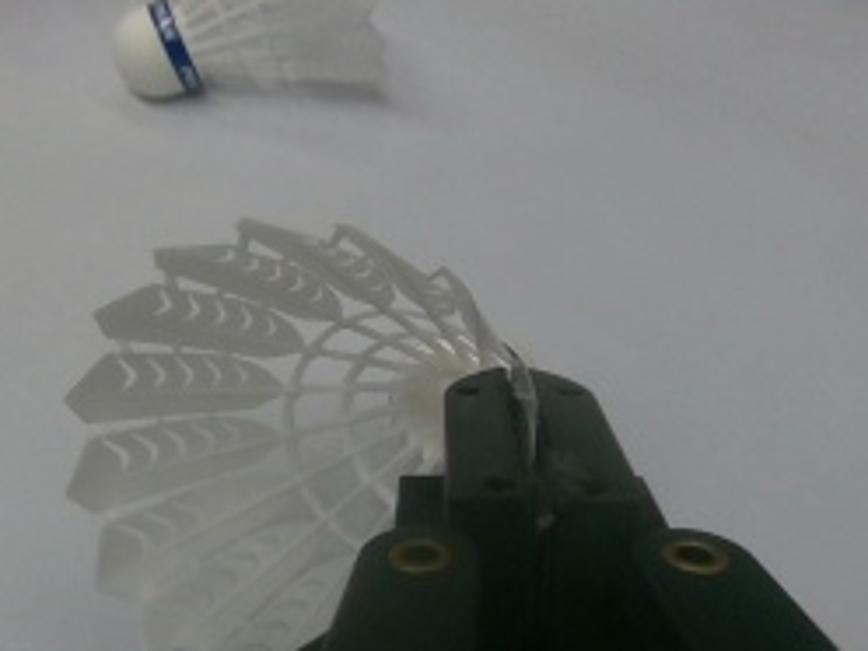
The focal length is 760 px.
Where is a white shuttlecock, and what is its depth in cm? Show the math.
Pixel: (253, 29)
Opposite edges: (117, 36), (379, 36)
Span in pixels = 379 - 117 = 262 px
True span ~ 7.9 cm
Distance from the camera = focal length * true span / span in pixels = 760 * 7.9 / 262 = 22.9 cm
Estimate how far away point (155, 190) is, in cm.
21.8
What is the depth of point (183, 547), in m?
0.145
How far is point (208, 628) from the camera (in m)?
0.135
